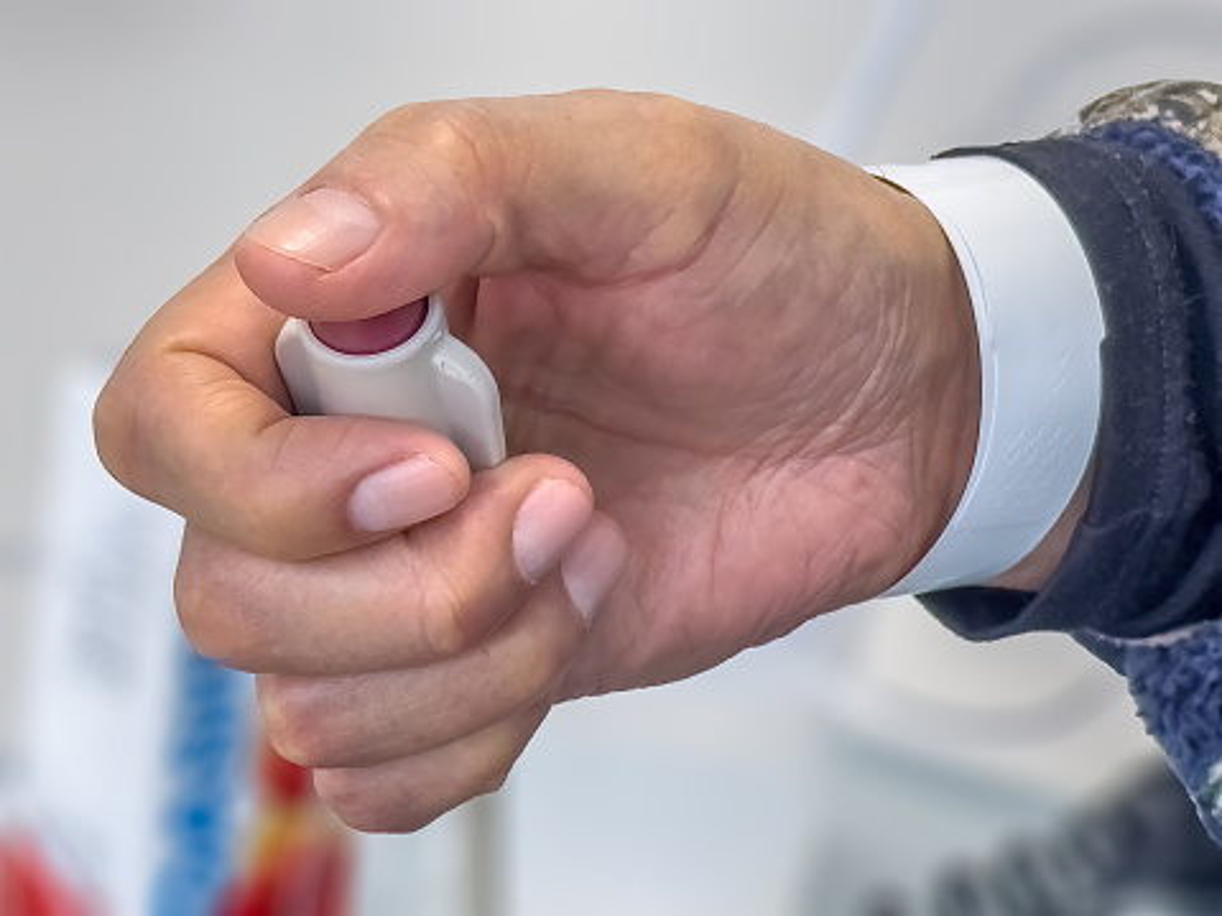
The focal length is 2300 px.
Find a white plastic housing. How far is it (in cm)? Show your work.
Pixel: (401, 384)
Endpoints: (276, 353), (498, 409)
Span in the image = √((498 - 276)² + (409 - 353)²) = 229 px
Physical span ≈ 3.0 cm
Depth = focal length · physical span / span in the image = 2300 · 3.0 / 229 = 30.1 cm
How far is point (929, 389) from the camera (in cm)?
37.1
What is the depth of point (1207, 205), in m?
0.36
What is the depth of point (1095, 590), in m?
0.36
